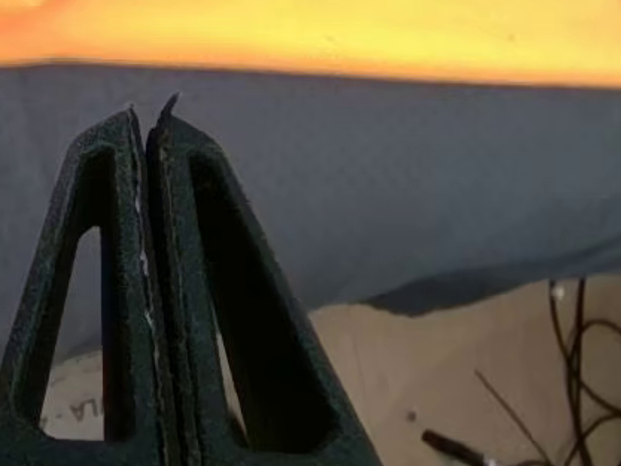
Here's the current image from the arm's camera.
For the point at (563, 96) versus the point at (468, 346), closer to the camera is the point at (563, 96).
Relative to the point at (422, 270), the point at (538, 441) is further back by eighty-three centimetres.
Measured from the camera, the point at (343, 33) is thirty-eight centimetres away.
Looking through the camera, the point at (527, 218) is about fifty-two centimetres away.
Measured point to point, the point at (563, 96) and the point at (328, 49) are sixteen centimetres apart.
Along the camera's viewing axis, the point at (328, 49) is thirty-eight centimetres out.
